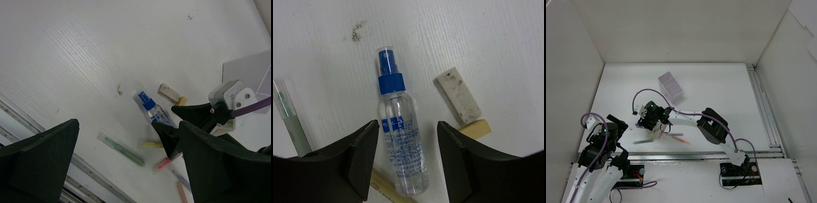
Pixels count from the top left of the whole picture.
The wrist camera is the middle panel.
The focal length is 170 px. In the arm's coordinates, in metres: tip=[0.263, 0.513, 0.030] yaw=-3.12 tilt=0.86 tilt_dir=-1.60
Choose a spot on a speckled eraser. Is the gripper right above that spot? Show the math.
Speckled eraser: pixel (457, 95)
Spot straight below the gripper: (407, 124)
Error right in the image: about 0.049 m
Error up in the image: about 0.025 m
Image right, in the arm's axes = (cos(yaw), sin(yaw)) = (cos(-3.12), sin(-3.12)) = (-1.000, -0.022)
Image up, in the arm's axes = (-sin(yaw), cos(yaw)) = (0.022, -1.000)
Move = error right * image right + error up * image up = 0.049 * (-1.000, -0.022) + 0.025 * (0.022, -1.000) = (-0.048, -0.026) m
Target = tip + move = (0.263, 0.513) + (-0.048, -0.026) = (0.215, 0.487) m
Distance to move = sqrt((-0.048)^2 + (-0.026)^2) = 0.055 m
Lined up (within 0.02 m)? 0.055 >= 0.02, so no
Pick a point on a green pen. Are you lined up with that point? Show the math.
Green pen: pixel (292, 123)
Spot straight below the gripper: (407, 124)
Error right in the image: about -0.111 m
Error up in the image: about -0.001 m
Image right, in the arm's axes = (cos(yaw), sin(yaw)) = (cos(-3.12), sin(-3.12)) = (-1.000, -0.022)
Image up, in the arm's axes = (-sin(yaw), cos(yaw)) = (0.022, -1.000)
Move = error right * image right + error up * image up = -0.111 * (-1.000, -0.022) + (-0.001) * (0.022, -1.000) = (0.111, 0.003) m
Target = tip + move = (0.263, 0.513) + (0.111, 0.003) = (0.374, 0.516) m
Distance to move = sqrt(0.111^2 + 0.003^2) = 0.111 m
Lined up (within 0.02 m)? 0.111 >= 0.02, so no
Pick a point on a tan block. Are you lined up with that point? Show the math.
Tan block: pixel (475, 128)
Spot straight below the gripper: (407, 124)
Error right in the image: about 0.063 m
Error up in the image: about -0.005 m
Image right, in the arm's axes = (cos(yaw), sin(yaw)) = (cos(-3.12), sin(-3.12)) = (-1.000, -0.022)
Image up, in the arm's axes = (-sin(yaw), cos(yaw)) = (0.022, -1.000)
Move = error right * image right + error up * image up = 0.063 * (-1.000, -0.022) + (-0.005) * (0.022, -1.000) = (-0.063, 0.004) m
Target = tip + move = (0.263, 0.513) + (-0.063, 0.004) = (0.200, 0.517) m
Distance to move = sqrt((-0.063)^2 + 0.004^2) = 0.063 m
Lined up (within 0.02 m)? 0.063 >= 0.02, so no
